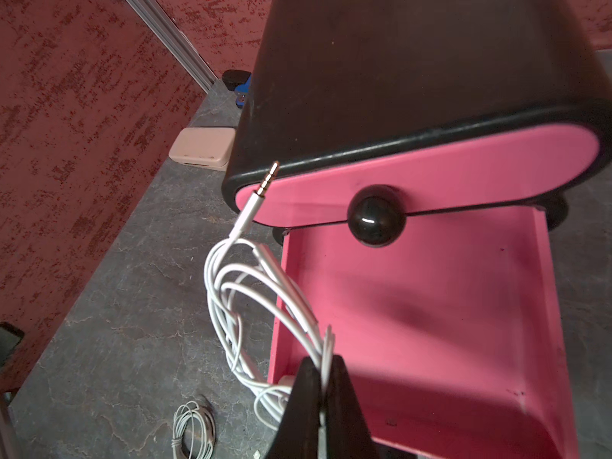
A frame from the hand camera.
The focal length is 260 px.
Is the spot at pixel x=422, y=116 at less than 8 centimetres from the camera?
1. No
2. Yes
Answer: 1. No
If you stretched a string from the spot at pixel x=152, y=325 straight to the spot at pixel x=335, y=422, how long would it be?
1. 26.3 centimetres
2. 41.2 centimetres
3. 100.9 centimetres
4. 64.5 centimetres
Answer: 2. 41.2 centimetres
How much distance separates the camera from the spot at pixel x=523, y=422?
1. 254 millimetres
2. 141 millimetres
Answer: 2. 141 millimetres
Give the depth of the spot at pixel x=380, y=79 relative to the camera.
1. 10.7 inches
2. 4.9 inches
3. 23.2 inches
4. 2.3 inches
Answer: 2. 4.9 inches
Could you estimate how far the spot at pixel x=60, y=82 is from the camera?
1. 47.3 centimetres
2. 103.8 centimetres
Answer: 1. 47.3 centimetres
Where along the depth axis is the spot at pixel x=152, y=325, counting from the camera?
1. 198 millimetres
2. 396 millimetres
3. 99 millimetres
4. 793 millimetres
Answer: 2. 396 millimetres
